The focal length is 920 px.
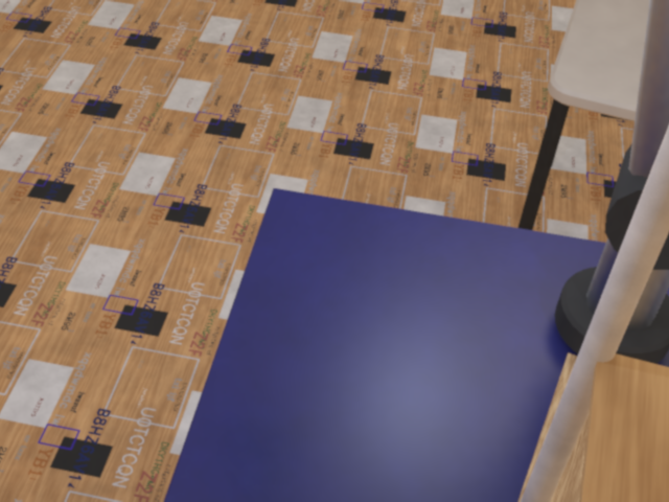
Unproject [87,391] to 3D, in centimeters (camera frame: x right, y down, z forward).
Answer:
(-43.7, 24.9, 161.7)

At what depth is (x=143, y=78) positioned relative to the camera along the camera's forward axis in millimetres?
2300

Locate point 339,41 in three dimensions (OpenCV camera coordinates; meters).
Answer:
(0.012, -0.562, 2.475)

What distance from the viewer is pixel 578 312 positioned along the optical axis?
35.99 inches

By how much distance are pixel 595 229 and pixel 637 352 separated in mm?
1159

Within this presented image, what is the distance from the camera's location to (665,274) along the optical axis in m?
0.848

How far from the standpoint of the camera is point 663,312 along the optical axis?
3.023 ft

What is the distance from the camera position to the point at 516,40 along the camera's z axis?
8.300ft

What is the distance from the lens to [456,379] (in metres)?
0.892

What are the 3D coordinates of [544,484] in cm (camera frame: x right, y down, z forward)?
(16.6, 18.5, 73.8)

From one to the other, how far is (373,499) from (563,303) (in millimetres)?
284

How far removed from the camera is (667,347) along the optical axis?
905 millimetres

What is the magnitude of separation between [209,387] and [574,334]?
35.7cm

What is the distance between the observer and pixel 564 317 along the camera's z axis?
3.011ft

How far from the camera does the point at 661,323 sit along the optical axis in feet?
2.987

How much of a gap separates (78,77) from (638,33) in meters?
1.329
